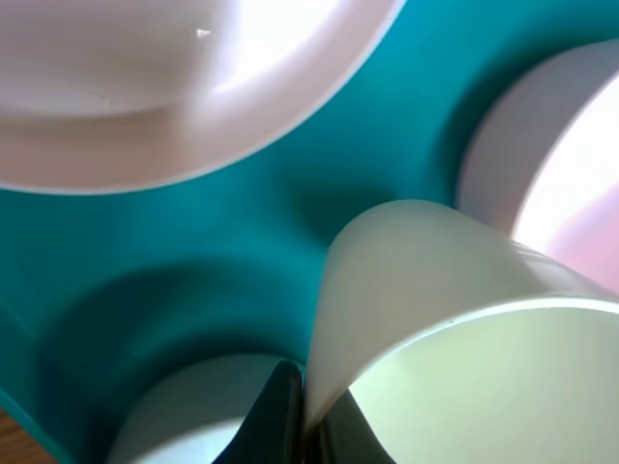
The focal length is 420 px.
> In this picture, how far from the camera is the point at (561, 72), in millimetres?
133
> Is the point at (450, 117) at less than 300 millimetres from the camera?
yes
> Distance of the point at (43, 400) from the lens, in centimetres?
15.9
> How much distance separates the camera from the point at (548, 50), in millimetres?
154
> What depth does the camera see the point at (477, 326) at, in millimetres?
130
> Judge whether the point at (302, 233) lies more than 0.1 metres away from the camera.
yes
